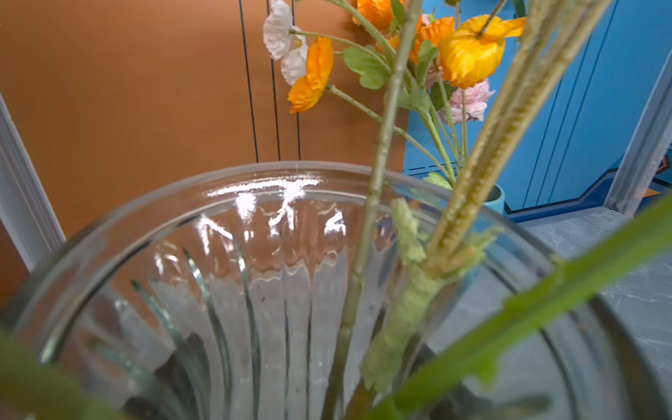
In the real scene, the spot at (x=575, y=227) and the spot at (x=589, y=224) are separated by 42 millimeters, point to point.
distance from the spot at (x=111, y=107) to the spot at (x=570, y=128) is roughly 867 millimeters
Along the depth axis, the spot at (x=558, y=152) lies beyond the spot at (x=48, y=3) by 407 millimeters.
Along the camera's viewing axis, the spot at (x=221, y=96) is 434 millimeters out.
The camera sees the spot at (x=575, y=227) at a depth of 742 millimeters.
